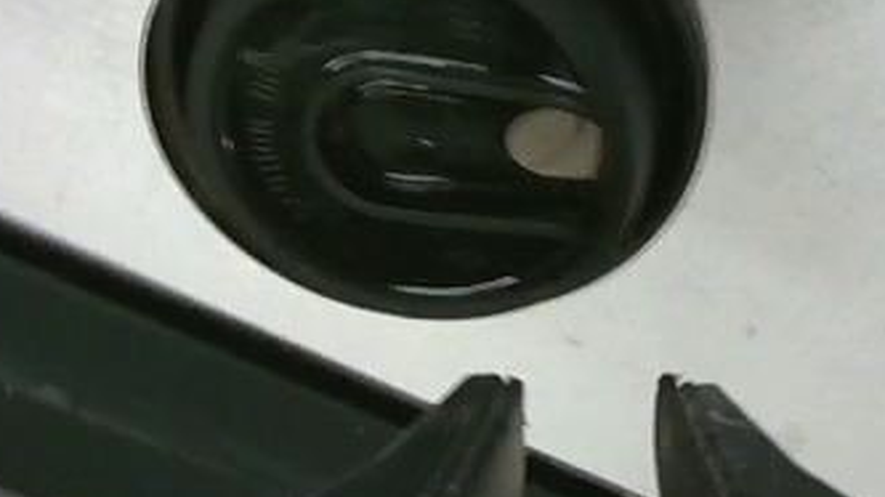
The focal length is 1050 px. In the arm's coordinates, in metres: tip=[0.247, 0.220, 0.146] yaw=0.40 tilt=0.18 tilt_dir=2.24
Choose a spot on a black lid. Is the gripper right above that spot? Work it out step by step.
Black lid: at (423, 57)
Where the gripper would land: (581, 206)
Error right in the picture ≈ -0.023 m
Error up in the picture ≈ 0.027 m
Picture right, in the arm's axes = (cos(yaw), sin(yaw)) = (cos(0.40), sin(0.40)) = (0.921, 0.389)
Picture up, in the arm's axes = (-sin(yaw), cos(yaw)) = (-0.389, 0.921)
Move = error right · picture right + error up · picture up = -0.023 · (0.921, 0.389) + 0.027 · (-0.389, 0.921) = (-0.032, 0.016) m
New position = tip + move = (0.247, 0.220) + (-0.032, 0.016) = (0.215, 0.236) m
Length of the move = √((-0.032)² + 0.016²) = 0.036 m
Lined up (within 0.02 m)? 0.036 ≥ 0.02, so no
